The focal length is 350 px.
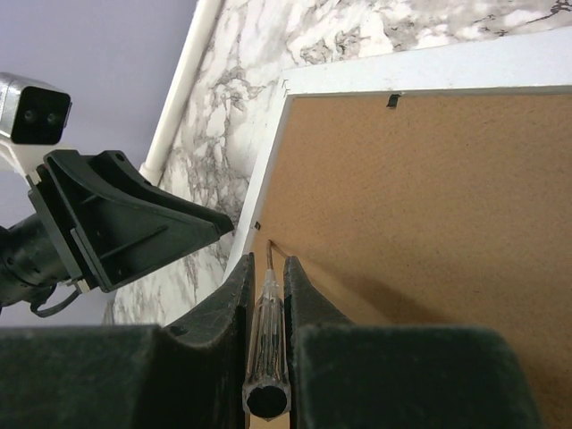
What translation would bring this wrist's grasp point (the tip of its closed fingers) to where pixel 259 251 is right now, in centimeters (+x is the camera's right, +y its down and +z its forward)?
(-1.3, 0.3, 8.1)

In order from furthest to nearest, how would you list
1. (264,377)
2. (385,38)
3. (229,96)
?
(229,96) → (385,38) → (264,377)

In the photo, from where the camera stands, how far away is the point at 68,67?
562 millimetres

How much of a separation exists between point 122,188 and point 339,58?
185 mm

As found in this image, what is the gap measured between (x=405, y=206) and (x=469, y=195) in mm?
27

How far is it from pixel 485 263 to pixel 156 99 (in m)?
0.653

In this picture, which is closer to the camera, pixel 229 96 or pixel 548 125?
pixel 548 125

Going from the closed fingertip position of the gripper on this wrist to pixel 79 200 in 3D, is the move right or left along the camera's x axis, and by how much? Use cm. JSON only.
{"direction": "left", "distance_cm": 13.5}

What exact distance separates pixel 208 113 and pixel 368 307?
0.344 metres

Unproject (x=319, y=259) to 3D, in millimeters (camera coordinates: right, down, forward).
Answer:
(16, 22, 180)

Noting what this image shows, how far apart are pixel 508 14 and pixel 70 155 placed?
0.851 ft

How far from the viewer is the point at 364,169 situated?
0.537 ft

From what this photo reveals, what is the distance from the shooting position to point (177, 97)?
0.494 meters

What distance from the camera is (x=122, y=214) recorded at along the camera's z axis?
23.8 cm

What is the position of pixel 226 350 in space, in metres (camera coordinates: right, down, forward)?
(-0.011, 0.024, 0.062)

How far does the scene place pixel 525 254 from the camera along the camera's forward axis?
0.103 metres

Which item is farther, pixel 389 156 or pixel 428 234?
pixel 389 156

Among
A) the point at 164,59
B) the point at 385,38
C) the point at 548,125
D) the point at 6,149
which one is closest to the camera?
the point at 548,125

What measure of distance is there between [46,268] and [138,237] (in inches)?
3.20

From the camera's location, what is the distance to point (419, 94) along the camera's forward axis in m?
0.143

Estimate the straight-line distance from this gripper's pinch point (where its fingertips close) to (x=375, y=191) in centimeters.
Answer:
5.4

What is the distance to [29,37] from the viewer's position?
0.525 meters

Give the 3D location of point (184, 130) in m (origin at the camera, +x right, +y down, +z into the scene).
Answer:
(-0.148, -0.123, 0.497)

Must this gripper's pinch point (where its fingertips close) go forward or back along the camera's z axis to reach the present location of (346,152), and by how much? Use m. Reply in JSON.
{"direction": "forward", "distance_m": 0.027}

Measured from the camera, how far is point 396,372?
1.22 inches

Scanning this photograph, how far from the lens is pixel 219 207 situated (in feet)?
1.144
